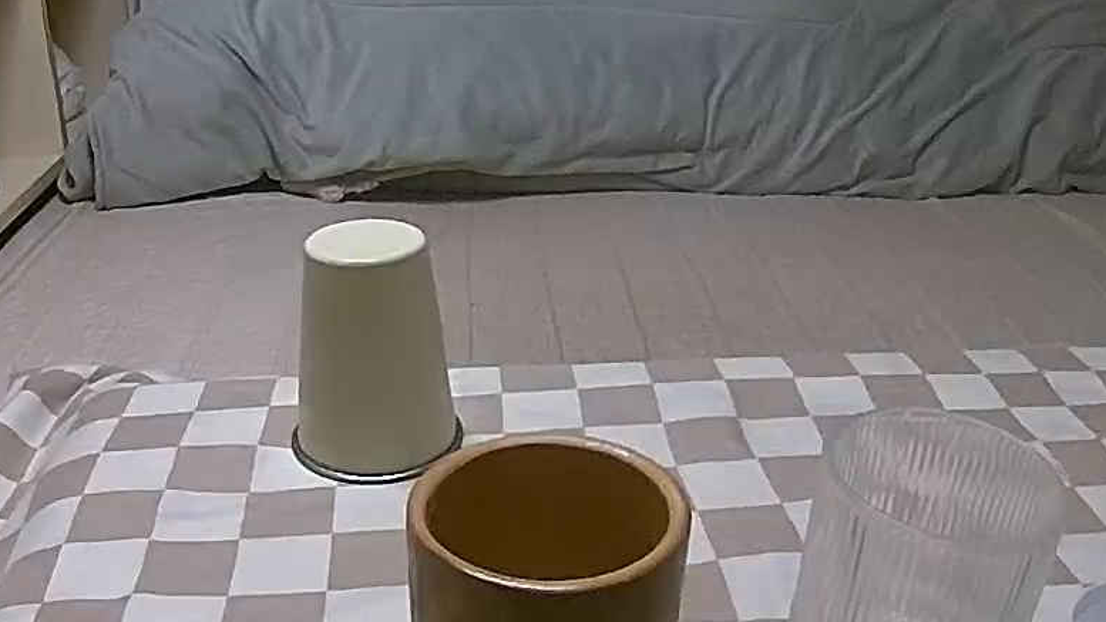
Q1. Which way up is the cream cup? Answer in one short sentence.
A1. The cream cup is upside down.

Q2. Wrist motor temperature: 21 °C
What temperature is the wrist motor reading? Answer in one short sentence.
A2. The wrist motor is reading 21 °C.

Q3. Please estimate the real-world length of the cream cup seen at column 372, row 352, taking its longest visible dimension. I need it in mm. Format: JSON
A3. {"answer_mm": 121}

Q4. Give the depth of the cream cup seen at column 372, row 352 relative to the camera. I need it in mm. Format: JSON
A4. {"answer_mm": 477}

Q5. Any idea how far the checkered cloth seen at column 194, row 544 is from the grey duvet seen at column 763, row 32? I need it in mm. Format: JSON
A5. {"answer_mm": 924}

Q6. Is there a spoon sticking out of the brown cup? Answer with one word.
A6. No

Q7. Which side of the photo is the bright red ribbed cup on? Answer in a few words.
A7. The ribbed cup is clear, on the right.

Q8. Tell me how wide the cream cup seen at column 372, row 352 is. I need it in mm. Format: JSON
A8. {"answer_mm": 68}

